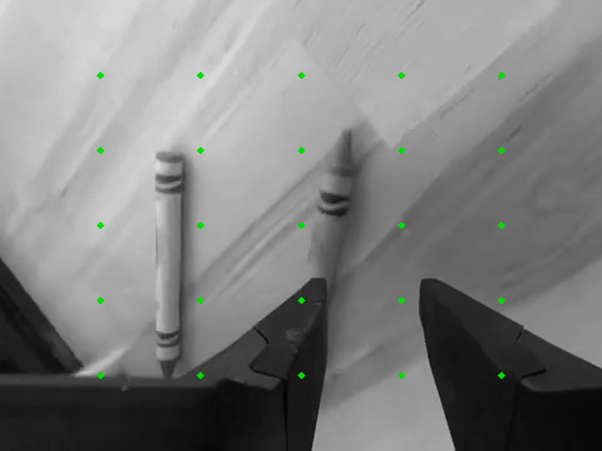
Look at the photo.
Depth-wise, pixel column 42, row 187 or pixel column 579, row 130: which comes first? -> pixel column 579, row 130
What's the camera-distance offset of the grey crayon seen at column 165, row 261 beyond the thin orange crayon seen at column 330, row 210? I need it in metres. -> 0.033 meters
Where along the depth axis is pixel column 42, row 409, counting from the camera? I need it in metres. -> 0.036 meters
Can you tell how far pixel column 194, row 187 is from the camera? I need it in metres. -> 0.142 meters
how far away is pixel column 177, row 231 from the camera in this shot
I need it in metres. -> 0.149 meters
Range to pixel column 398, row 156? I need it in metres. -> 0.109 meters
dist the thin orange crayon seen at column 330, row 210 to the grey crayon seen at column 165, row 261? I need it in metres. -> 0.068 meters
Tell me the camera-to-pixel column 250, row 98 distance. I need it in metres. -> 0.125 meters
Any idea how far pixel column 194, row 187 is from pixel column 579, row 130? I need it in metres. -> 0.115 meters
